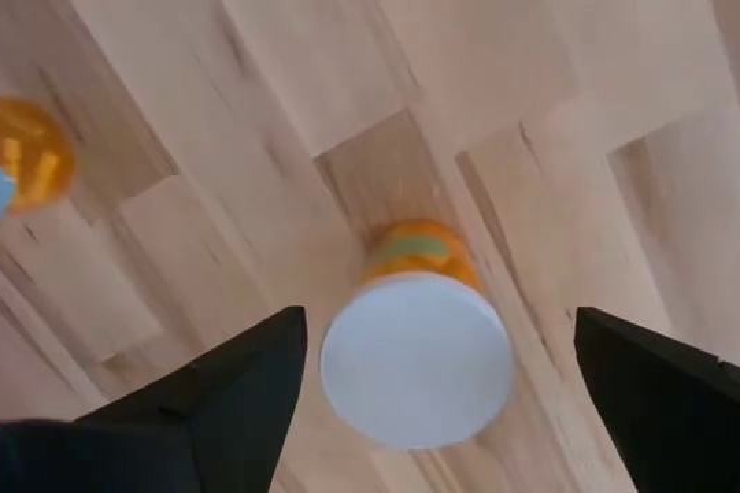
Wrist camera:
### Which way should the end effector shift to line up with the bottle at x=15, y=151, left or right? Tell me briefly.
The answer is left.

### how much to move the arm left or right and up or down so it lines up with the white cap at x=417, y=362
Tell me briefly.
It needs 8 millimeters to the left and 4 millimeters down.

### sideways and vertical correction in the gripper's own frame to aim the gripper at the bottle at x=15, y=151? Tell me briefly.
You'd move 131 millimeters to the left and 36 millimeters up.

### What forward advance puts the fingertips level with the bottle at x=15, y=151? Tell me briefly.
About 42 millimeters along the axis.

